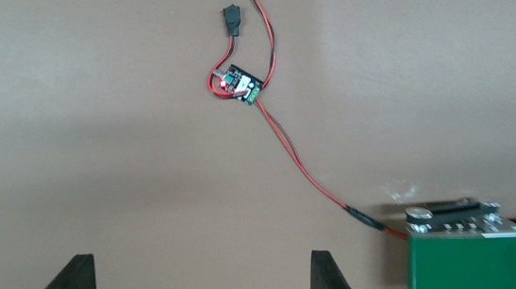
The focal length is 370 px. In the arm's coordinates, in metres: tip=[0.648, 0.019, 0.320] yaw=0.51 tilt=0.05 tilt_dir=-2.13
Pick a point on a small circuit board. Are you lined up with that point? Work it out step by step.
Small circuit board: pixel (238, 85)
Going straight down, the gripper lands at: (232, 140)
Offset right in the image ≈ 0.010 m
Offset up in the image ≈ 0.075 m
Image right, in the arm's axes = (cos(yaw), sin(yaw)) = (cos(0.51), sin(0.51)) = (0.873, 0.488)
Image up, in the arm's axes = (-sin(yaw), cos(yaw)) = (-0.488, 0.873)
Move = offset right * image right + offset up * image up = 0.010 * (0.873, 0.488) + 0.075 * (-0.488, 0.873) = (-0.028, 0.070) m
Goal = tip + move = (0.648, 0.019) + (-0.028, 0.070) = (0.620, 0.089) m
Distance to move = sqrt((-0.028)^2 + 0.070^2) = 0.075 m
Lined up (within 0.02 m)? 0.075 >= 0.02, so no
